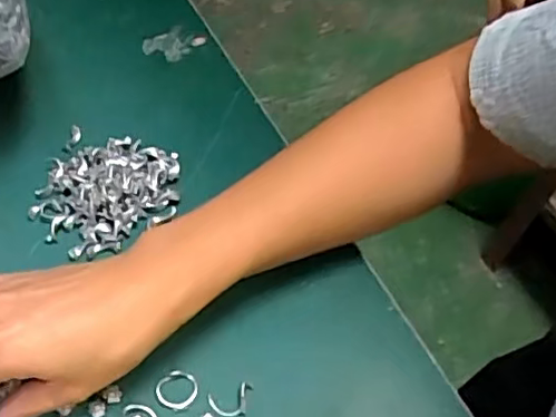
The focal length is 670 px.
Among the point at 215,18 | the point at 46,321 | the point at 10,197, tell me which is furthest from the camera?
the point at 215,18

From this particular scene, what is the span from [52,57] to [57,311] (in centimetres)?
26.4

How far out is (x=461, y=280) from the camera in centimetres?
124.6

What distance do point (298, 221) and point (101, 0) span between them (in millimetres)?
285

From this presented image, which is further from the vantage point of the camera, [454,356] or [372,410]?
[454,356]

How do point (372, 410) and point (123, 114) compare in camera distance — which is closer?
point (372, 410)

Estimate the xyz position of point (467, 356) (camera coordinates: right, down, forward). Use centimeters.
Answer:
(30.6, 24.7, 118.7)

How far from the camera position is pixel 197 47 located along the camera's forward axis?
0.49 metres

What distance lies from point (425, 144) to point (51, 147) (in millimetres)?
231

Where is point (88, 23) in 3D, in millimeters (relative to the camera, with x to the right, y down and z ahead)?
(-146, -142, 505)

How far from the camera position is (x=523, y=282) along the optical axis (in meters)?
1.21

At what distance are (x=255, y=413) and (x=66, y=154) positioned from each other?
20.7 centimetres

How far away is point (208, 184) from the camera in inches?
16.68

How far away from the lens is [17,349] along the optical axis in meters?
0.28

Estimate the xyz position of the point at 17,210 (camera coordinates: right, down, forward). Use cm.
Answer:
(-16.3, 0.1, 40.1)

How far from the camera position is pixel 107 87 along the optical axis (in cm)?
46.8

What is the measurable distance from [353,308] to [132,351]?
0.457 feet

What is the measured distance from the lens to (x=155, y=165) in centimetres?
42.0

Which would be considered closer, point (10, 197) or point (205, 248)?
point (205, 248)

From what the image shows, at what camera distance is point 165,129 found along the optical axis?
0.45 meters

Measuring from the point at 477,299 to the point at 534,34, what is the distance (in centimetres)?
96.0

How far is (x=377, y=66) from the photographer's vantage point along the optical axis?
1.68m

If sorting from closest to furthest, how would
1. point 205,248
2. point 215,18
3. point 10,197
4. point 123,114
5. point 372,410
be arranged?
point 205,248, point 372,410, point 10,197, point 123,114, point 215,18
